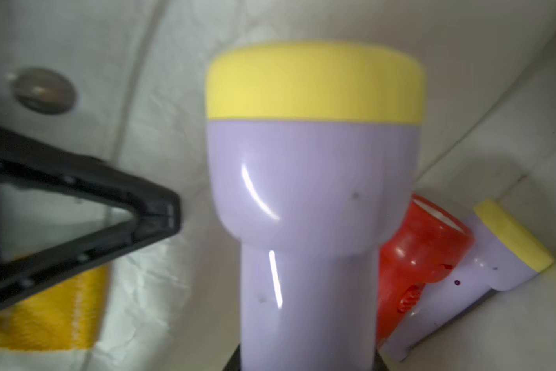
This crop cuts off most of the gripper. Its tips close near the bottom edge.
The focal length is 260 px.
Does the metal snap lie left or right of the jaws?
left
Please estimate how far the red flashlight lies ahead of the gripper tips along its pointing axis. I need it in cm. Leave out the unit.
5.6
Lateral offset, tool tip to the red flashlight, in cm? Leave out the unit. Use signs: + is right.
6.2
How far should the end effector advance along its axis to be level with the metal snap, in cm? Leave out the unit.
1.1
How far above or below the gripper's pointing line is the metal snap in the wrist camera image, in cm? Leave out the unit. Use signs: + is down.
-8.3
